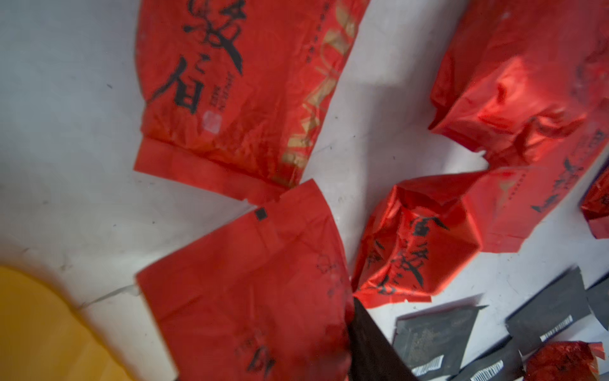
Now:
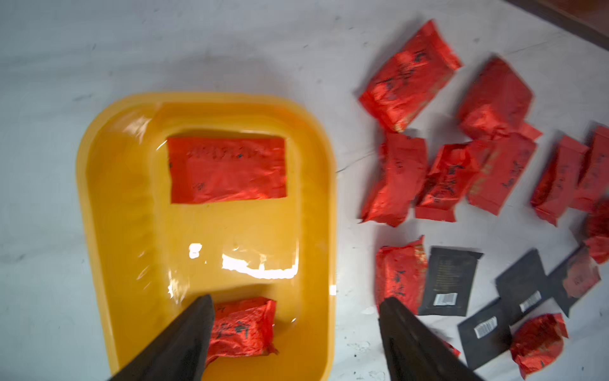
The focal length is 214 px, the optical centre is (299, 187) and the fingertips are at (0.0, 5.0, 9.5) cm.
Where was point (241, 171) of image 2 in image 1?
out of view
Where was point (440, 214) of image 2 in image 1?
[397, 298]
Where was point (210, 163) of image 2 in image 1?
out of view
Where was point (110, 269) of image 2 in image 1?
out of view
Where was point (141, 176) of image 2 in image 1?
out of view
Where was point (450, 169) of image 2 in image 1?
[417, 223]
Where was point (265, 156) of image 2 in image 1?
out of view
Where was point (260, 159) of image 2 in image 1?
out of view
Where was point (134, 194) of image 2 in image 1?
out of view
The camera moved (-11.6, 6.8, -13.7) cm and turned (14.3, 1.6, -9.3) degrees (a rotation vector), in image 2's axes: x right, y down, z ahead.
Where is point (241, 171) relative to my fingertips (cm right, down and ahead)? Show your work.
In image 1: out of view, so can't triangulate
Depth ≈ 19.4 cm
Right of the camera = (x - centre x) * depth / focal length = (241 - 299) * 19.4 / 214 = -5.3 cm
Down from the camera = (y - centre y) * depth / focal length = (171 - 187) * 19.4 / 214 = -1.5 cm
From the fingertips = (right, down, depth) - fingertips = (-5.3, -1.5, 19.4) - (0.0, 5.0, 9.5) = (-5.3, -6.5, 9.9) cm
Between the fingers? no
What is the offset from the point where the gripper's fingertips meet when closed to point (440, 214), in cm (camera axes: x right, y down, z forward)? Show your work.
In image 1: (397, 298)
Lens distortion: small
Corrected for the turn = (397, 298) rotated by (-14.3, -1.6, 9.3) degrees = (381, 394)
Disparity in y = 394 - 214 = 180 px
Pixels from centre = 394 - 187 = 207 px
Depth = (focal length * move down - pixels from centre * move ahead) / disparity = (214 * 6.8 - 207 * (-13.7)) / 180 = (1455.2 - (-2835.9)) / 180 = 4291.1 / 180 = 23.8 cm
Right of the camera ≈ 15.7 cm
Down from the camera ≈ 2.8 cm
From the fingertips = (right, down, depth) - fingertips = (15.7, 2.8, 23.8) - (0.0, 5.0, 9.5) = (15.7, -2.2, 14.3) cm
Between the fingers? no
